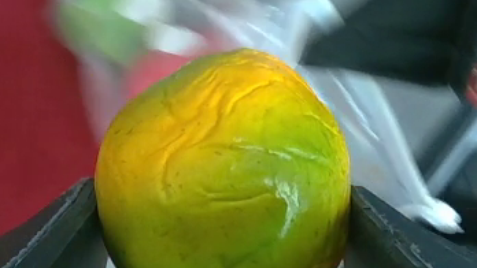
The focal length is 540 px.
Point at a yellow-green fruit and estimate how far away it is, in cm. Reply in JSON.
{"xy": [225, 185], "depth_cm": 10.7}
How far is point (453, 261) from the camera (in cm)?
8.8
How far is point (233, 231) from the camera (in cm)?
10.7
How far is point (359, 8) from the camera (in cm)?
26.4
